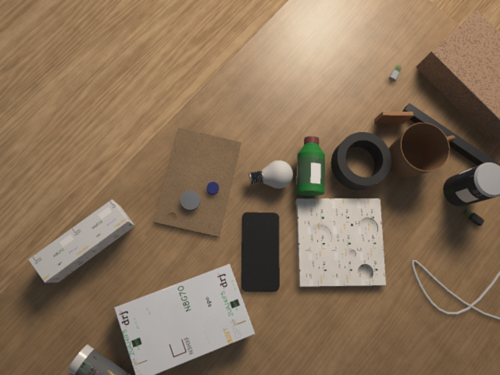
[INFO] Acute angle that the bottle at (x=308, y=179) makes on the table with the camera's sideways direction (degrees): 87
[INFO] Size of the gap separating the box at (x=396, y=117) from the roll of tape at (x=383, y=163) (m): 0.045
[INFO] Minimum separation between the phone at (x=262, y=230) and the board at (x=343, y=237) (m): 0.036
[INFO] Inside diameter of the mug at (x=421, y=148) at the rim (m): 0.094
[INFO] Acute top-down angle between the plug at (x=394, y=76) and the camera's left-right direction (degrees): 62
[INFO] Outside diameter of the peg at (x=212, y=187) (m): 0.024
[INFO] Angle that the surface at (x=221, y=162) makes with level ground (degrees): 0
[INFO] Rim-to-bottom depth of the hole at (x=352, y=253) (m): 0.004
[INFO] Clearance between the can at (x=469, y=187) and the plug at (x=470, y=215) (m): 0.008
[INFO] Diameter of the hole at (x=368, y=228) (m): 0.042
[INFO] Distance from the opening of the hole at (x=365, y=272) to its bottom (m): 0.014
